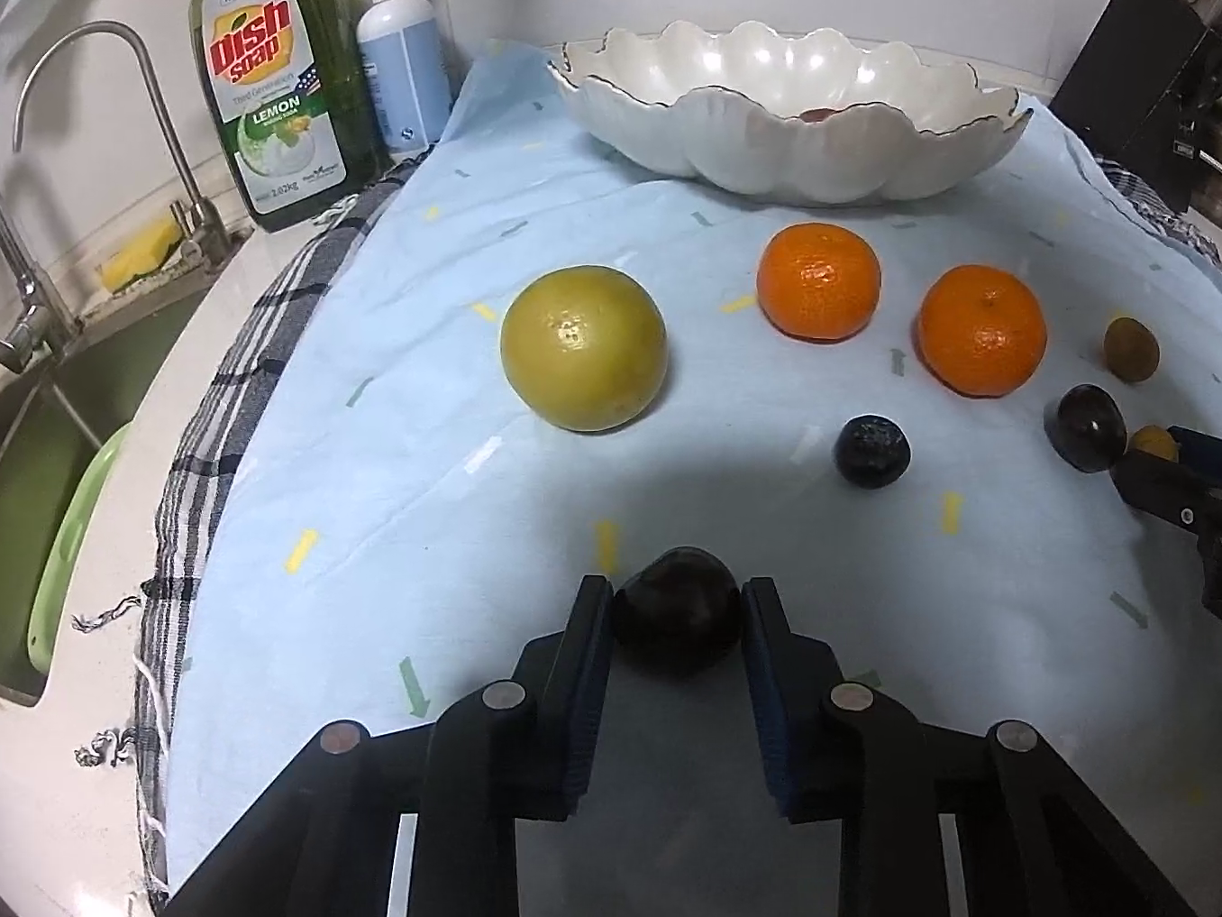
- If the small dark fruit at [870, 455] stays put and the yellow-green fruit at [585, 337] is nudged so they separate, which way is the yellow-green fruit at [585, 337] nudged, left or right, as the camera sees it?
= left
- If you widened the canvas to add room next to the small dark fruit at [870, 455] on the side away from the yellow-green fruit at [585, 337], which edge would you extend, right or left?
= right
